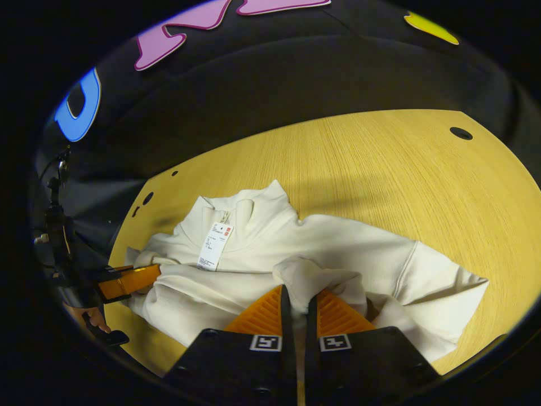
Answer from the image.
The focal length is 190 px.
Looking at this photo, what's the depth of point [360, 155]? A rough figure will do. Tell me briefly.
Around 0.25 m.
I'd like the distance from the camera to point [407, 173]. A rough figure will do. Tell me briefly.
0.19 m.
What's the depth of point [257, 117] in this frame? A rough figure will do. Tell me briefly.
I'd estimate 0.38 m.
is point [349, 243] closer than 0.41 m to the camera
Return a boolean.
True
